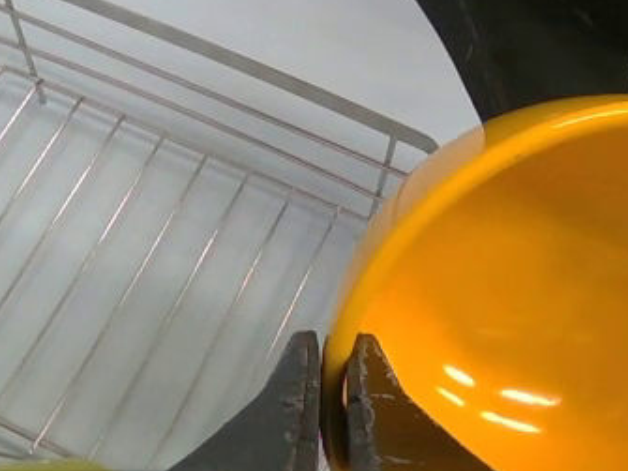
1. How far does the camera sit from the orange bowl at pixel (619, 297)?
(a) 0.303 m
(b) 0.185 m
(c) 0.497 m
(b)
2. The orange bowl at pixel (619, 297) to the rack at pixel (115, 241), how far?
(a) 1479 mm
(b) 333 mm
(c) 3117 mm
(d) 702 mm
(b)
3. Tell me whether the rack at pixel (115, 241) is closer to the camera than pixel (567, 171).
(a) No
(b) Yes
(a)
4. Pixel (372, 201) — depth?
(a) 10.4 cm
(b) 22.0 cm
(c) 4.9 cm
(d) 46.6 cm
(d)
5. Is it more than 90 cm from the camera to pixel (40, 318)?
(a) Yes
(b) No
(b)
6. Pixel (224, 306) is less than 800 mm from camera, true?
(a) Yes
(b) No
(a)
